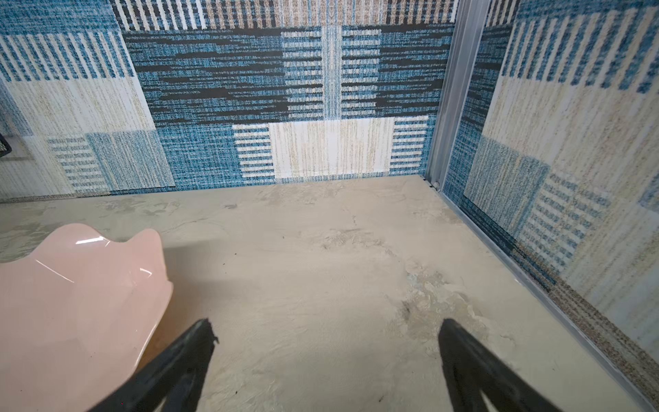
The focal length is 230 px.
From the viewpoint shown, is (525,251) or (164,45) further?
(164,45)

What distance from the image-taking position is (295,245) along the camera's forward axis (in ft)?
1.064

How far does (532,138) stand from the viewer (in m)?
0.309

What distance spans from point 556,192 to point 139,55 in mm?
644

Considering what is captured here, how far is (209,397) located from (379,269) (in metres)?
0.199

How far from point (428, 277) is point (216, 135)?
1.436ft

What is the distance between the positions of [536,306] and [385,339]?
0.551 feet

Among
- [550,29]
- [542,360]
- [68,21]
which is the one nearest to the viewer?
[542,360]

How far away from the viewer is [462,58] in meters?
0.410

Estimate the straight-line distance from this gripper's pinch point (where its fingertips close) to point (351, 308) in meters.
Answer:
0.161

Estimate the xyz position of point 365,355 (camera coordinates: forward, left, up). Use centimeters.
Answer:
(20.6, -3.5, -12.6)

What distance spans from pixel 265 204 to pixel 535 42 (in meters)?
0.438

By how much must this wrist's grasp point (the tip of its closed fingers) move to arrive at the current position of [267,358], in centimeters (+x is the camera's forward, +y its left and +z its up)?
(11.0, 5.0, -7.8)

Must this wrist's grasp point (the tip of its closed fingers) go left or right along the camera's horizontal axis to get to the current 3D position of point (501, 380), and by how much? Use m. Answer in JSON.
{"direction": "right", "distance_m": 0.050}

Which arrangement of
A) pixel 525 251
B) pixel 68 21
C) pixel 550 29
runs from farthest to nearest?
pixel 68 21
pixel 525 251
pixel 550 29

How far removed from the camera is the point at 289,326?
22.7cm

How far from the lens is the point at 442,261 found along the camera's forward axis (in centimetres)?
29.5

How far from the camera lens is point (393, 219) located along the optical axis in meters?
0.369

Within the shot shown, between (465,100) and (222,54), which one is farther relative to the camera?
(465,100)

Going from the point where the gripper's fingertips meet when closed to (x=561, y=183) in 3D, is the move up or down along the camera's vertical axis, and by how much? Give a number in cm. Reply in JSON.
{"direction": "up", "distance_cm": 7.3}

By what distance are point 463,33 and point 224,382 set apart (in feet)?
1.841

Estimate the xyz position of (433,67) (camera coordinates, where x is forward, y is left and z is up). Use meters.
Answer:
(0.434, -0.202, 0.238)

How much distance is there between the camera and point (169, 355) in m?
0.073

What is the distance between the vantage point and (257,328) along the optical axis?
0.226 metres

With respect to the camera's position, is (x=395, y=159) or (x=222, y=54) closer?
(x=222, y=54)

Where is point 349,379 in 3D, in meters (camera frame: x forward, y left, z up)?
(0.191, -0.020, -0.136)

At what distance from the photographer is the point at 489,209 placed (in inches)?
15.54
